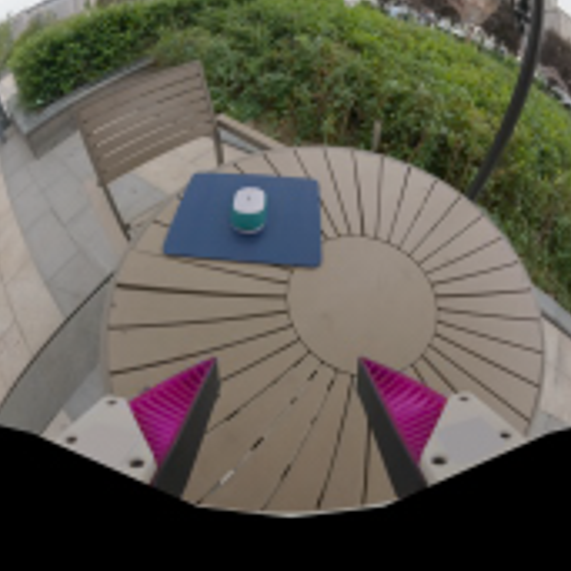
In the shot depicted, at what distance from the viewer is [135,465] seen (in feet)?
0.23

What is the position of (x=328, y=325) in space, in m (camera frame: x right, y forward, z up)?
(0.060, 0.401, -0.056)

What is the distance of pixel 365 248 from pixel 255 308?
0.21m

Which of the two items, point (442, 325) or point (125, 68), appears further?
point (125, 68)

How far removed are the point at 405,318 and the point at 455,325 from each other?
92mm

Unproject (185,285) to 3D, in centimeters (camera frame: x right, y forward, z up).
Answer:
(-14.6, 41.2, -0.2)

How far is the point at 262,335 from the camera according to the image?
388mm

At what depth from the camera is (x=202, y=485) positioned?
0.900 ft

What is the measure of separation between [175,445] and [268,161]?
597mm

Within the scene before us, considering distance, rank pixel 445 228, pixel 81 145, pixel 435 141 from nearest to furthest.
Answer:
1. pixel 445 228
2. pixel 435 141
3. pixel 81 145

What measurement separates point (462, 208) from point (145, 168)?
70.49 inches

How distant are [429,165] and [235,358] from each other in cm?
164.7

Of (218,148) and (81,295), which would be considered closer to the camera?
(218,148)

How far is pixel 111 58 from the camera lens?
72.42 inches

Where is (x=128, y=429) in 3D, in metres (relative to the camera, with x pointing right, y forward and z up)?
(-0.056, 0.084, -0.053)

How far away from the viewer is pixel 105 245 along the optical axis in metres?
1.32

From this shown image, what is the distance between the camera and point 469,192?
0.90m

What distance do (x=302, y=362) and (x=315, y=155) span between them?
459mm

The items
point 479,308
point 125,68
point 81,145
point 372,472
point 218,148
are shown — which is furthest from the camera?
point 125,68

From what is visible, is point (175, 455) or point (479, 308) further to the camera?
point (479, 308)

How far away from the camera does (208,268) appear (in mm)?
431

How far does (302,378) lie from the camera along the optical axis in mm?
357

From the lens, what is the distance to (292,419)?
33.1 cm
